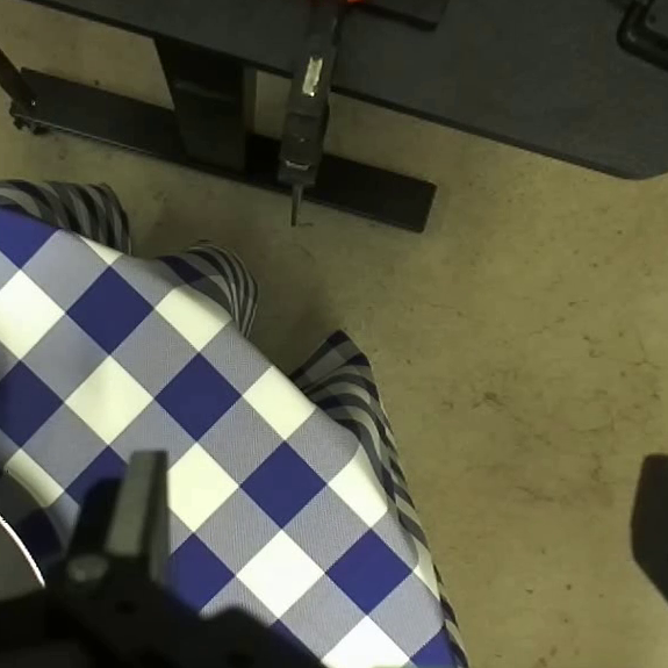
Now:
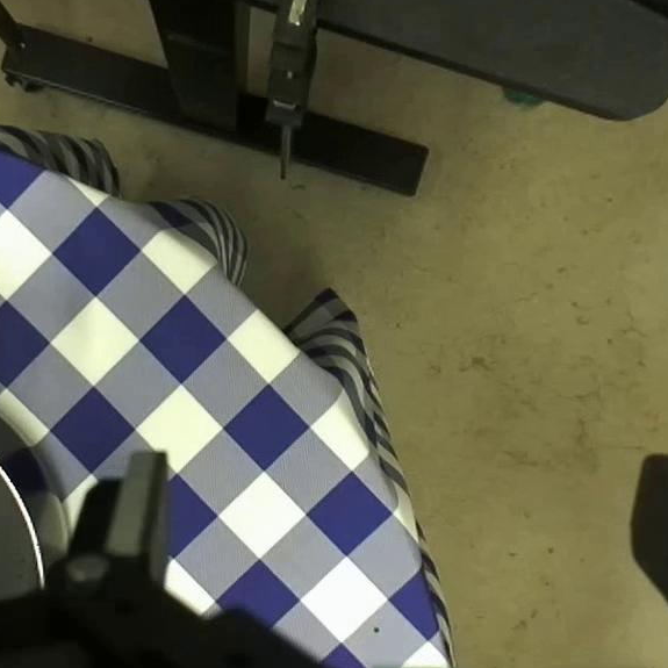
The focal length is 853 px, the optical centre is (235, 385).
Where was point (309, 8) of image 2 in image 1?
[323, 78]
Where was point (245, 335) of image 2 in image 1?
[260, 391]
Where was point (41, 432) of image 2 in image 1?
[55, 492]
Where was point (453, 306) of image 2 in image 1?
[464, 341]
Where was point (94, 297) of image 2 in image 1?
[108, 356]
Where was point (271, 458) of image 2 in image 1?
[288, 515]
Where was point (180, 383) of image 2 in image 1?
[195, 441]
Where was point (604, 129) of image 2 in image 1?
hidden
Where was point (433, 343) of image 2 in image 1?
[445, 378]
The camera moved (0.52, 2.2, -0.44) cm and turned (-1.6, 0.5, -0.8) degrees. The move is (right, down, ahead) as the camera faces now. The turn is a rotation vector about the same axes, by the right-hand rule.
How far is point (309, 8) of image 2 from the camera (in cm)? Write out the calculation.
In image 1: (323, 78)
Lens distortion: small
With the camera's turn undone = (323, 78) rotated by (1.6, -0.5, 0.8) degrees = (321, 52)
Parallax in y = 52 − 8 = 44 px
Pixels from centre = 52 − 385 = -333 px
Depth = (focal length × move down − pixels from centre × move ahead) / parallax = (853 × 2.2 − (-333) × (-0.44)) / 44 = (1876.6 − 146.52) / 44 = 1730.08 / 44 = 39.3 cm
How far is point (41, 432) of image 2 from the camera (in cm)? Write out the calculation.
In image 1: (55, 492)
Lens distortion: small
With the camera's turn undone = (55, 492) rotated by (1.6, -0.5, 0.8) degrees = (46, 465)
Parallax in y = 465 − 432 = 33 px
Pixels from centre = 465 − 385 = 80 px
Depth = (focal length × move down − pixels from centre × move ahead) / parallax = (853 × 2.2 − 80 × (-0.44)) / 33 = (1876.6 − (-35.2)) / 33 = 1911.8 / 33 = 57.9 cm
